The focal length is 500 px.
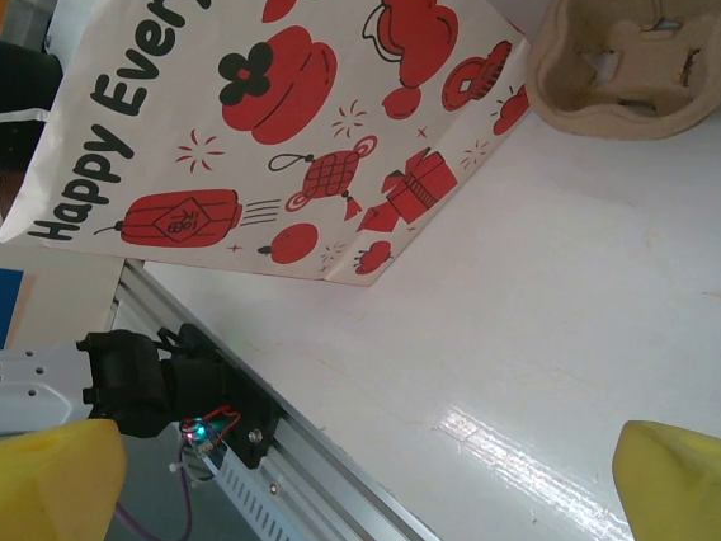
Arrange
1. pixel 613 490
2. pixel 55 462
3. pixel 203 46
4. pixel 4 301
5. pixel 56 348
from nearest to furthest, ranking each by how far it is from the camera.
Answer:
pixel 55 462, pixel 203 46, pixel 613 490, pixel 56 348, pixel 4 301

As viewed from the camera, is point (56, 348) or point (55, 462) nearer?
point (55, 462)

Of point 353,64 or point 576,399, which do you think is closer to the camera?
point 353,64

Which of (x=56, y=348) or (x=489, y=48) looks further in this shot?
(x=56, y=348)

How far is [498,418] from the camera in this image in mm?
328

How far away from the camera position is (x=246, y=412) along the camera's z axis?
1.610 ft

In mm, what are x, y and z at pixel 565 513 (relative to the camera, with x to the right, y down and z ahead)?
(121, 143, 292)

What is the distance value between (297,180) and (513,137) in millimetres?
164

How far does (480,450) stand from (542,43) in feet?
0.846

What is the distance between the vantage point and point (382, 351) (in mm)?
399

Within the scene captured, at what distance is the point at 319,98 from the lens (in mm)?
240

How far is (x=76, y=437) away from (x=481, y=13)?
0.864 ft

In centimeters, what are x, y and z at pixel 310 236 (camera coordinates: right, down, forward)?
(-3.2, -2.1, 31.9)

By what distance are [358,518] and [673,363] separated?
0.849 feet

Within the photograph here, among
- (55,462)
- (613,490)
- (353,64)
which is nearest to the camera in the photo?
(55,462)

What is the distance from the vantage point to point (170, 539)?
21.90 inches

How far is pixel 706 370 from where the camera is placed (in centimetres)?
25.5

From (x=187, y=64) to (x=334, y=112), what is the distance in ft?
0.264

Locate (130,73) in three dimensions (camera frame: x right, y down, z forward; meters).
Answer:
(-0.085, -0.073, 0.183)

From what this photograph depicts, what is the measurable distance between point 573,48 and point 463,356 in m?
0.206

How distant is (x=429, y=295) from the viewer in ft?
1.234

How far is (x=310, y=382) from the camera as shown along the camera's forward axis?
45.0 cm

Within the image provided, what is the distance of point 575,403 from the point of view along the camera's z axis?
11.65 inches
